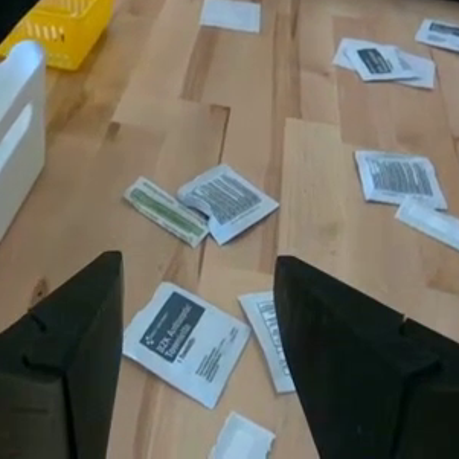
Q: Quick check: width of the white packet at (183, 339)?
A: 5.6 centimetres
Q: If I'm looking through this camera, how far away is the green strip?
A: 32.4 centimetres
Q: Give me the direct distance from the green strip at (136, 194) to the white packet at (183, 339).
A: 10.5 centimetres
